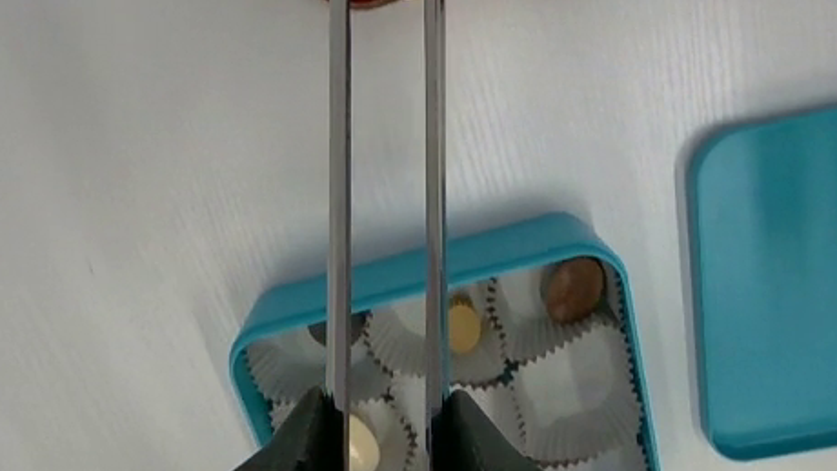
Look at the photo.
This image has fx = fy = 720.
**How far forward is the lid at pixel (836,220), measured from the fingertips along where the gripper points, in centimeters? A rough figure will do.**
18 centimeters more.

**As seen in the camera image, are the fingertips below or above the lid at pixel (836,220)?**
In the camera image, the fingertips are below the lid at pixel (836,220).

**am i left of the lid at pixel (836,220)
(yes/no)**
yes

